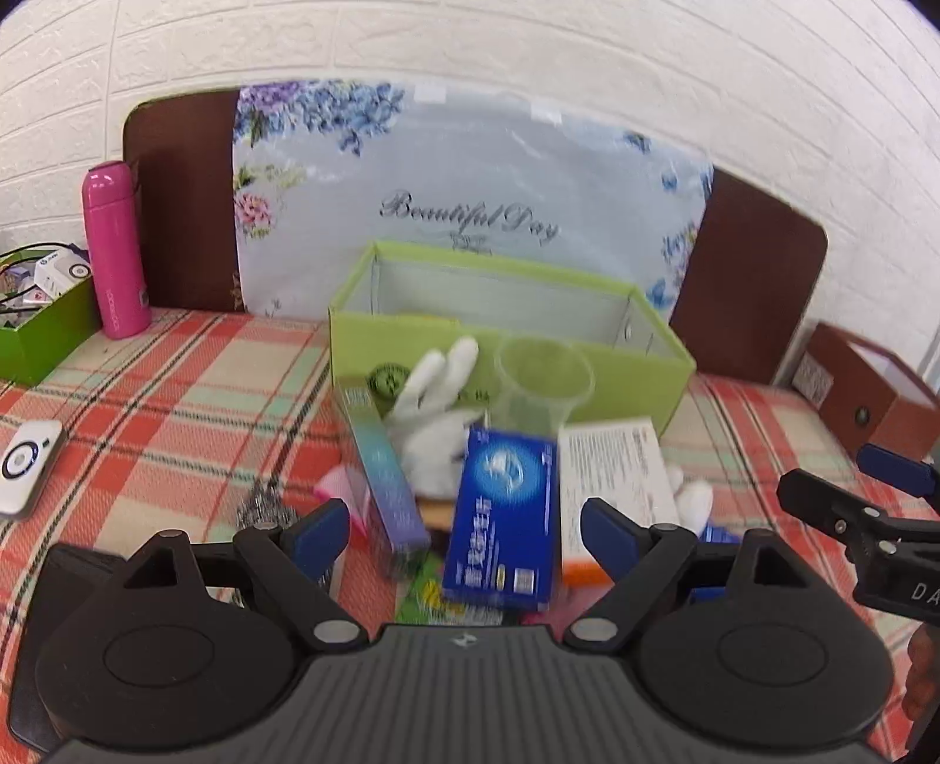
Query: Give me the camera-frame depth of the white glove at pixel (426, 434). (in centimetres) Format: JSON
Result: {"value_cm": 28.3}
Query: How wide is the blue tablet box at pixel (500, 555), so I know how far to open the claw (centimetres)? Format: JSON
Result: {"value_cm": 5.7}
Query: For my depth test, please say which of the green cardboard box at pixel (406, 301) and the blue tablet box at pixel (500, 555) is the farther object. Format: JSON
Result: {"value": "green cardboard box"}
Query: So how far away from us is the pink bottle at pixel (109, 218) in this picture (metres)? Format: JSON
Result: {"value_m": 0.304}
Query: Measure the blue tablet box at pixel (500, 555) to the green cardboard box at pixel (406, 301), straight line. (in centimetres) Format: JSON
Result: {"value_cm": 29.6}
